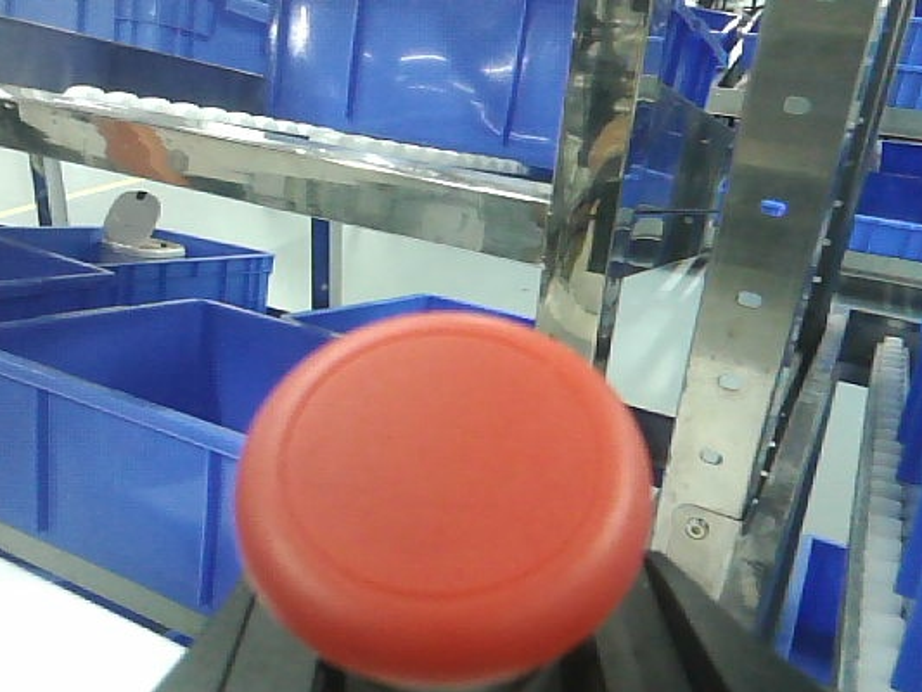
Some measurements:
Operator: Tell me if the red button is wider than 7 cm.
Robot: No.
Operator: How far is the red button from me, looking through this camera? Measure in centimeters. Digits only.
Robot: 7.5
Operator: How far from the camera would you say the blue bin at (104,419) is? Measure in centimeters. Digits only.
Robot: 68.0
